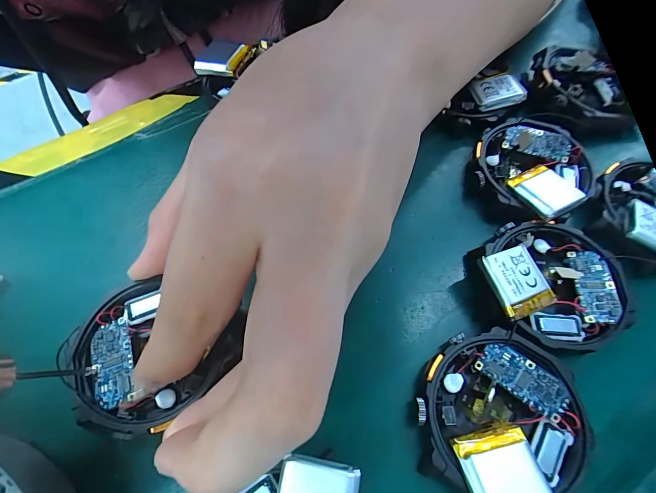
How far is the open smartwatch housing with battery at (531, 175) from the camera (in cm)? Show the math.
Edges: (467, 169), (592, 169)
Actual size ≈ 5.4 cm
Size in the image = 592 - 467 = 125 px
Focal length ≈ 340 px
Distance = focal length · actual size / size in the image = 340 · 5.4 / 125 = 14.7 cm
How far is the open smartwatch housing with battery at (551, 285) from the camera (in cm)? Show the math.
Edges: (479, 269), (623, 269)
Actual size ≈ 5.1 cm
Size in the image = 623 - 479 = 144 px
Distance = focal length · actual size / size in the image = 340 · 5.1 / 144 = 12.0 cm
